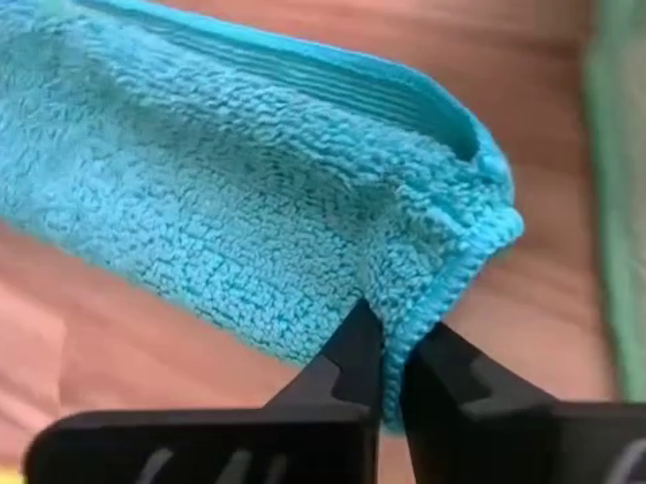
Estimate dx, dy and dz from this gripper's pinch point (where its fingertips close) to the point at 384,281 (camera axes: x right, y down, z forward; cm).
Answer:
(-0.3, -1.0, -1.0)

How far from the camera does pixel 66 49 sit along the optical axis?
0.140 m

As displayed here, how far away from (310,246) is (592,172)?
72 mm

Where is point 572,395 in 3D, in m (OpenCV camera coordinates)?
(0.062, 0.038, 0.104)

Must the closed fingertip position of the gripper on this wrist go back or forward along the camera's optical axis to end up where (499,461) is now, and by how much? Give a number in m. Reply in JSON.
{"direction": "back", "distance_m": 0.063}

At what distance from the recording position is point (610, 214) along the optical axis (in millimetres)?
96

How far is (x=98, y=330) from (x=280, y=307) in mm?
84

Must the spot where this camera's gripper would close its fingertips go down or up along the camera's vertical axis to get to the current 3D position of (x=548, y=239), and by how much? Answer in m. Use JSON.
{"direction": "up", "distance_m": 0.020}

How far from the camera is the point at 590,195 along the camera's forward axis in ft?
0.321

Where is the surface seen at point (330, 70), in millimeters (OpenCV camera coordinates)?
(2, -45, 114)

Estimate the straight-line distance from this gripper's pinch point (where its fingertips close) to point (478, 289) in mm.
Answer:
24

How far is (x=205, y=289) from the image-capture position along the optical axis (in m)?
0.134

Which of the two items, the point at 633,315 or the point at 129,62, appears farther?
the point at 129,62

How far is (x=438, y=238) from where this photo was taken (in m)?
0.094

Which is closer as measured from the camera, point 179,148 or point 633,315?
point 633,315

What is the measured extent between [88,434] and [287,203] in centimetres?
8.9

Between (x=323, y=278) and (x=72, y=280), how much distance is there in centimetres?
10.7

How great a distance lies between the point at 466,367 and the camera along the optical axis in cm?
6.8

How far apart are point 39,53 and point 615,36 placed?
0.166 m

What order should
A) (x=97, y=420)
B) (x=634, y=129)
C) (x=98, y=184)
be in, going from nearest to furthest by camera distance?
(x=97, y=420) → (x=634, y=129) → (x=98, y=184)

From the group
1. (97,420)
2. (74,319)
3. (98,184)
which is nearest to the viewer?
(97,420)

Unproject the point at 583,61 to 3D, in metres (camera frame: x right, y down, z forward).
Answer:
(0.059, -0.041, 0.095)

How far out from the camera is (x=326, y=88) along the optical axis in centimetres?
11.5

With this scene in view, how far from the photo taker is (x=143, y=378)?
0.525 ft

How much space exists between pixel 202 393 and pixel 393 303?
0.089 m

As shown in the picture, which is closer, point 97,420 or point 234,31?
point 97,420

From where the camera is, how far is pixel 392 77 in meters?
0.107
